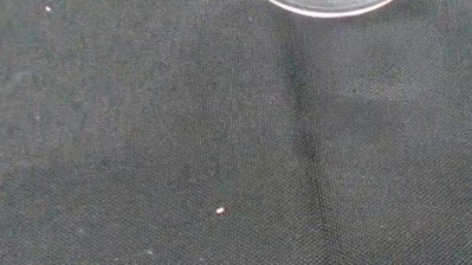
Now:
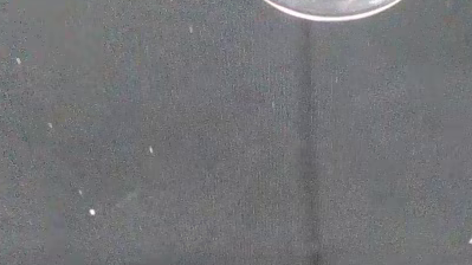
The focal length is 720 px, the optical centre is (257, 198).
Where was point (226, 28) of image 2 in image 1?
out of view
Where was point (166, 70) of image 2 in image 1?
out of view
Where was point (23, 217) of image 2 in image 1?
out of view
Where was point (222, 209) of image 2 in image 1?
[162, 83]
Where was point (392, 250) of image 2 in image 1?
[418, 118]
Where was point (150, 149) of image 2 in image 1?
[47, 7]
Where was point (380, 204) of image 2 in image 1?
[393, 56]
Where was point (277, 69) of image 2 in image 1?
out of view
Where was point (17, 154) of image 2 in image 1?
out of view
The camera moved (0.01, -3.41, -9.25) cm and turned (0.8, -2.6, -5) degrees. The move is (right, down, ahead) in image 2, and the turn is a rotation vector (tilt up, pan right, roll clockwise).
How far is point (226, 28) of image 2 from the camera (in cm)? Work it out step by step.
Match in image 1: out of view, so can't triangulate
Estimated depth ≈ 32.1 cm
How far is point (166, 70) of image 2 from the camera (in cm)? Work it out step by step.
Match in image 1: out of view, so can't triangulate
Estimated depth ≈ 31.1 cm
